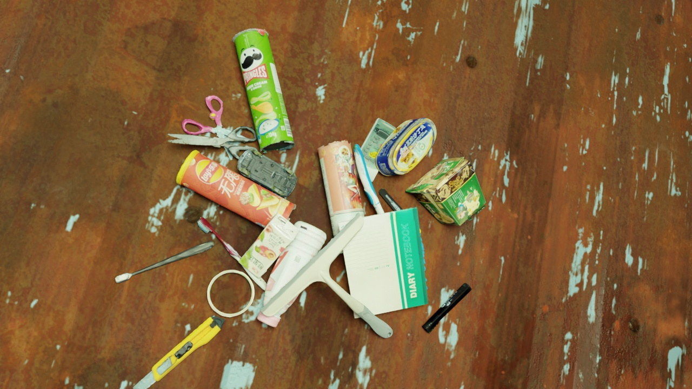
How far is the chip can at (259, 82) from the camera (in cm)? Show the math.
Opposite edges: (248, 28), (278, 150)
Real size across the view: about 24.6 cm
Size in the image = sqrt((278 - 248)^2 + (150 - 28)^2) = 126 px
Focal length: about 500 px
Distance = focal length * real size / size in the image = 500 * 24.6 / 126 = 97.6 cm
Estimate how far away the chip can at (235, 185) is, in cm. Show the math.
Opposite edges: (183, 160), (288, 218)
Real size across the view: about 22.4 cm
Size in the image = sqrt((288 - 183)^2 + (218 - 160)^2) = 120 px
Distance = focal length * real size / size in the image = 500 * 22.4 / 120 = 93.3 cm
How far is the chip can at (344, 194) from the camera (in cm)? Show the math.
Opposite edges: (333, 141), (348, 223)
Real size across the view: about 16.3 cm
Size in the image = sqrt((348 - 333)^2 + (223 - 141)^2) = 83 px
Distance = focal length * real size / size in the image = 500 * 16.3 / 83 = 98.2 cm
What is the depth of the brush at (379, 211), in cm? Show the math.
Opposite edges: (354, 158), (424, 263)
Real size across the view: about 25.1 cm
Size in the image = sqrt((424 - 354)^2 + (263 - 158)^2) = 126 px
Distance = focal length * real size / size in the image = 500 * 25.1 / 126 = 99.6 cm
